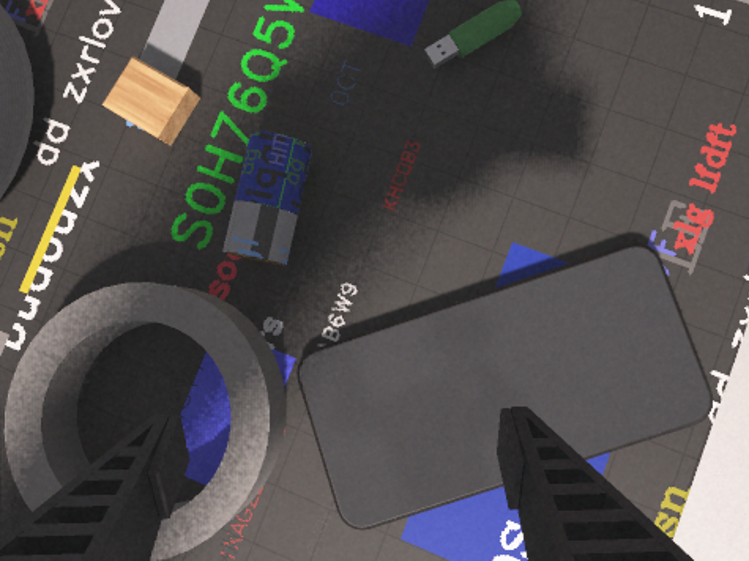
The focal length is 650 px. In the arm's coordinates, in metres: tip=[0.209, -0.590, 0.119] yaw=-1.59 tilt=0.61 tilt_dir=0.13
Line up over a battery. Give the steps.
Battery: at (268, 197)
Spot straight below the gripper: (392, 387)
Offset right in the picture ~ -0.045 m
Offset up in the picture ~ 0.075 m
Picture right, in the arm's axes = (cos(yaw), sin(yaw)) = (cos(-1.59), sin(-1.59)) = (-0.019, -1.000)
Picture up, in the arm's axes = (-sin(yaw), cos(yaw)) = (1.000, -0.019)
Move = offset right * picture right + offset up * picture up = -0.045 * (-0.019, -1.000) + 0.075 * (1.000, -0.019) = (0.076, 0.044) m
Target = tip + move = (0.209, -0.590) + (0.076, 0.044) = (0.285, -0.546) m
Length of the move = sqrt(0.076**2 + 0.044**2) = 0.088 m
Lined up before the move (within 0.02 m)? 0.088 >= 0.02, so no
